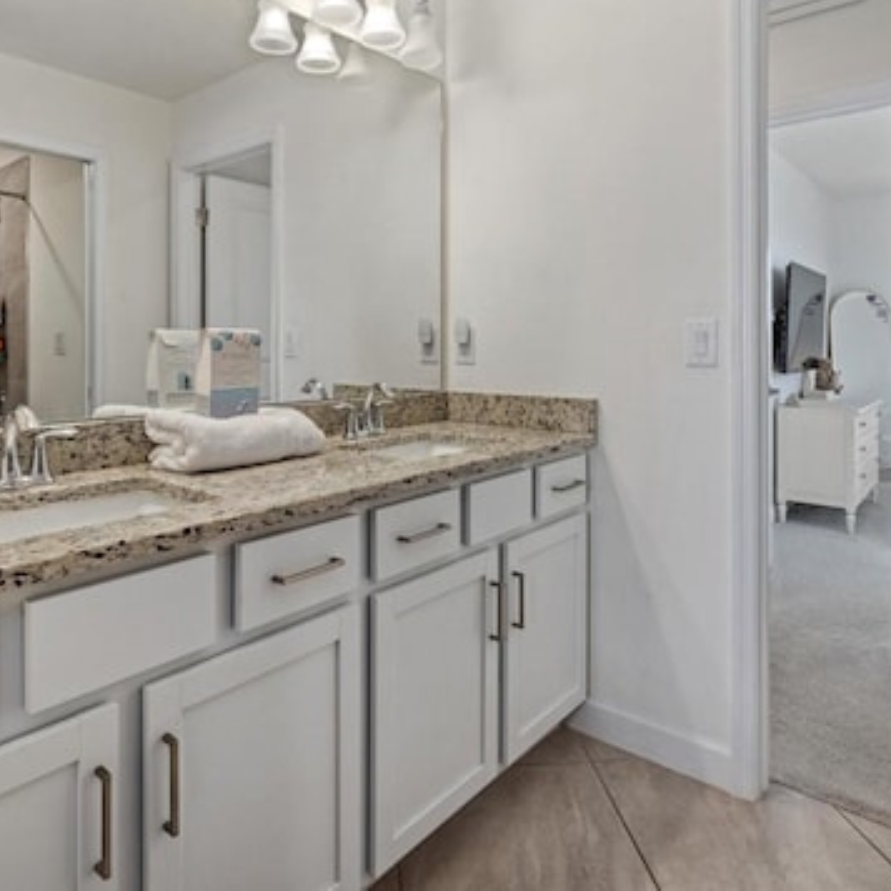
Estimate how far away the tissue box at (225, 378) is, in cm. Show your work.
Edges: (228, 328), (228, 417)
Physical size ~ 21.7 cm
Size in pixels = 417 - 328 = 89 px
Focal length ~ 730 px
Distance from the camera = focal length * physical size / size in pixels = 730 * 21.7 / 89 = 178.0 cm
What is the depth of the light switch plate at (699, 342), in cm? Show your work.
Edges: (701, 317), (701, 368)
Physical size ~ 12.8 cm
Size in pixels = 368 - 317 = 51 px
Distance from the camera = focal length * physical size / size in pixels = 730 * 12.8 / 51 = 183.2 cm
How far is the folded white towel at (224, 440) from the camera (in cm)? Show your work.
Edges: (151, 442), (326, 437)
Physical size ~ 36.7 cm
Size in pixels = sqrt((326 - 151)**2 + (442 - 437)**2) = 175 px
Distance from the camera = focal length * physical size / size in pixels = 730 * 36.7 / 175 = 153.1 cm
